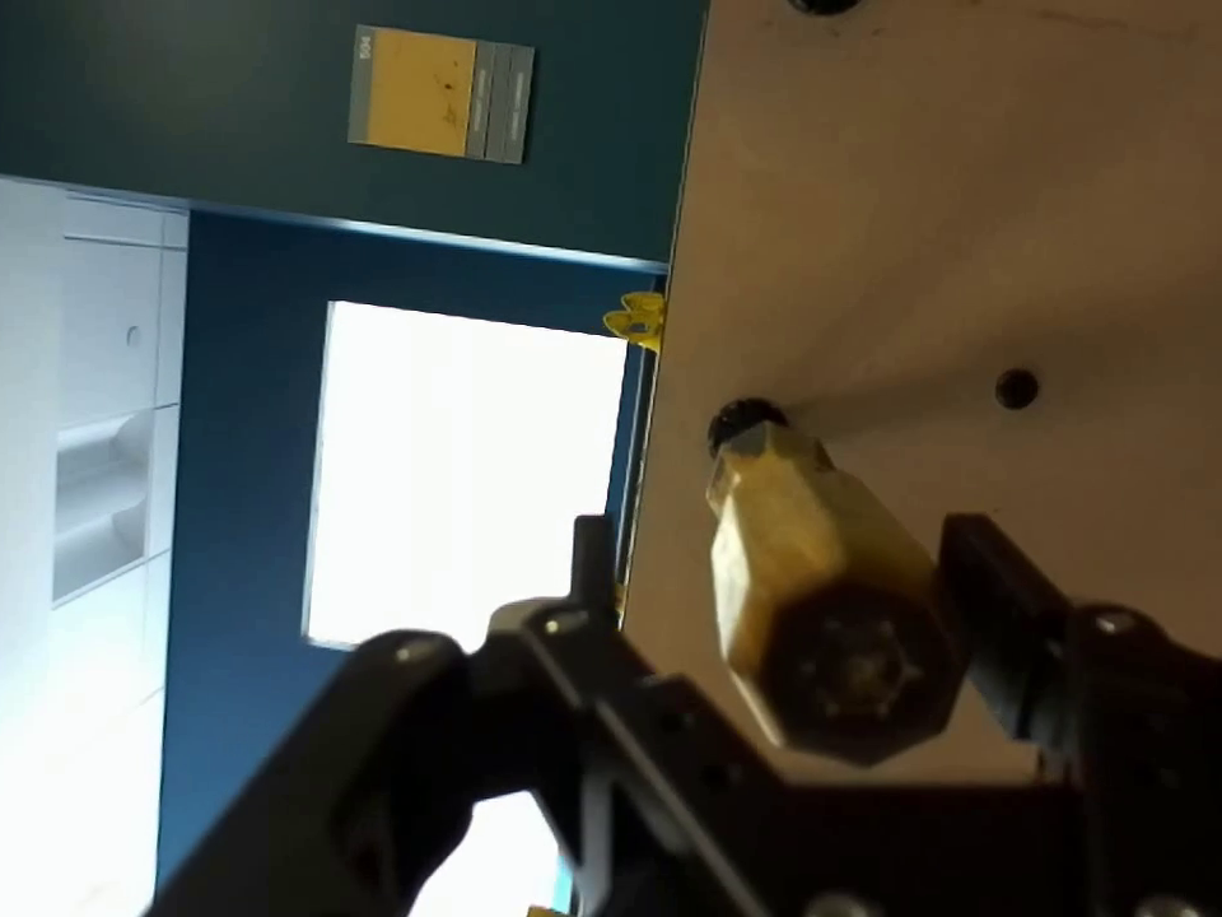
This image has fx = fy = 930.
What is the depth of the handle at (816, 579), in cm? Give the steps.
Real size: about 3.4 cm
Edges: (714, 609), (924, 549)
Size in pixels = sqrt((924 - 714)^2 + (609 - 549)^2) = 218 px
Distance = focal length * real size / size in pixels = 930 * 3.4 / 218 = 14.5 cm
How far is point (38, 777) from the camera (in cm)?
253.7
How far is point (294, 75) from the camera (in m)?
1.811
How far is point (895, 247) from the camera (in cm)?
30.1
